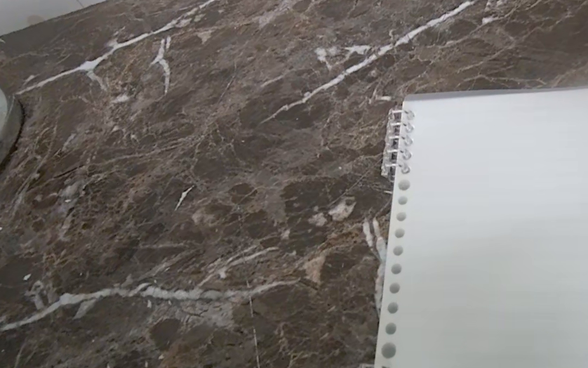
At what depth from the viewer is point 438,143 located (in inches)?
10.33

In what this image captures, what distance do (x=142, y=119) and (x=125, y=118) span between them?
0.015 meters

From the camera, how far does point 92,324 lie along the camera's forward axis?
0.301 metres

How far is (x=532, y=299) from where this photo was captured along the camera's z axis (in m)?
0.199

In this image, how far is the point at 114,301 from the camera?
0.995 ft

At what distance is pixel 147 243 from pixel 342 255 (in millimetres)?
126

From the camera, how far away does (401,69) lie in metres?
0.321

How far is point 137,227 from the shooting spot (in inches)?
13.01

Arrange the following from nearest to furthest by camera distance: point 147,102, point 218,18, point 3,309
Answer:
point 3,309, point 147,102, point 218,18

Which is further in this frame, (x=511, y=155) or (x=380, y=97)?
(x=380, y=97)

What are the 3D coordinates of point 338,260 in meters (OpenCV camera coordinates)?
(0.026, 0.039, 0.259)

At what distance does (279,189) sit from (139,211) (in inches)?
3.74

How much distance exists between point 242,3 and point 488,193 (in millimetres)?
292

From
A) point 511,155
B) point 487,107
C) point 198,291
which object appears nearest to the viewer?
point 511,155

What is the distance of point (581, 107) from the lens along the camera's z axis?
0.780 ft

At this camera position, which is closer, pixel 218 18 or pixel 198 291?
pixel 198 291

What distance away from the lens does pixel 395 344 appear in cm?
21.4

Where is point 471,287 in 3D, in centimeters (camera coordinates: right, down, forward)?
(8.5, 4.7, 21.3)

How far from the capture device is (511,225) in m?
0.220

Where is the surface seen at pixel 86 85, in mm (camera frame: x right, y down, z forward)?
(-161, -76, 447)

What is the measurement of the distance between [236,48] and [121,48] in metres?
0.117

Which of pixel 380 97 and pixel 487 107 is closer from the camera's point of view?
pixel 487 107
